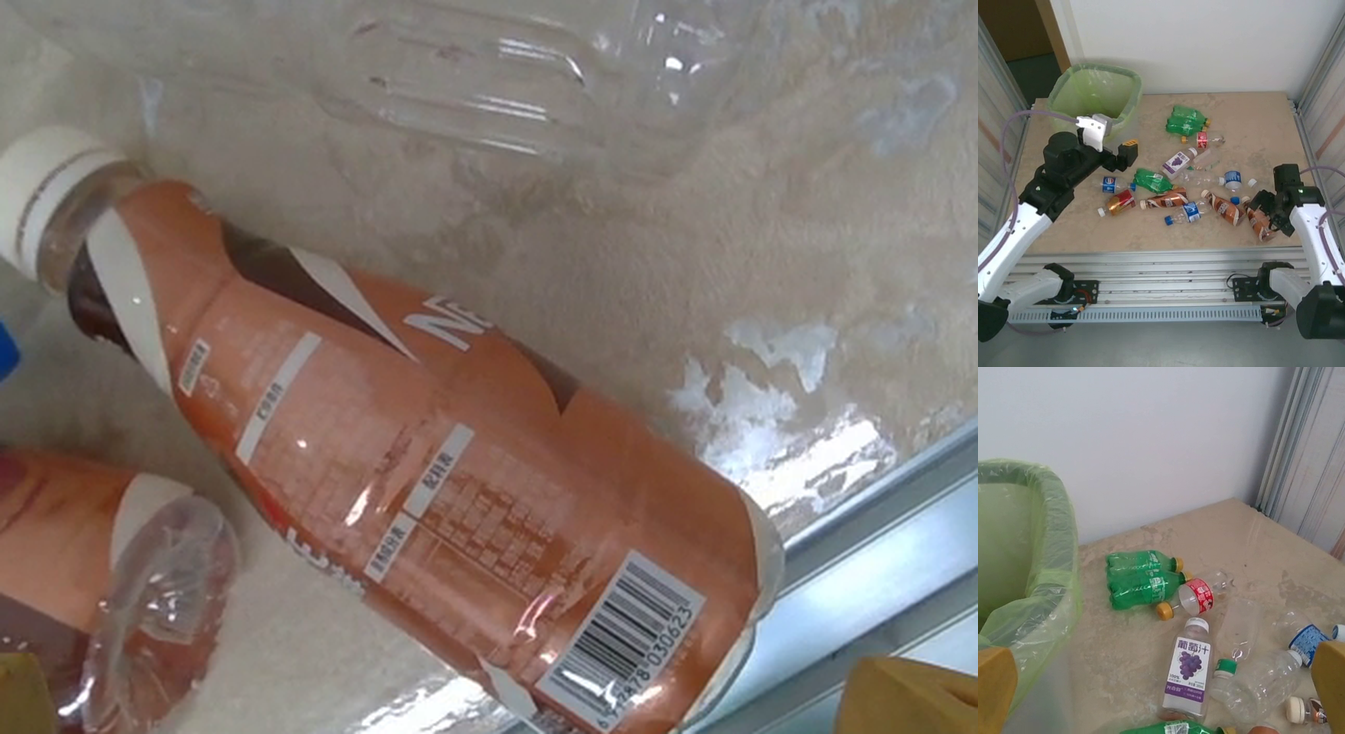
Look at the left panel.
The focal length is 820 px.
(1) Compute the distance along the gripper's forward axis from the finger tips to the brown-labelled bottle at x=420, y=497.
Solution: Roughly 4.1 centimetres.
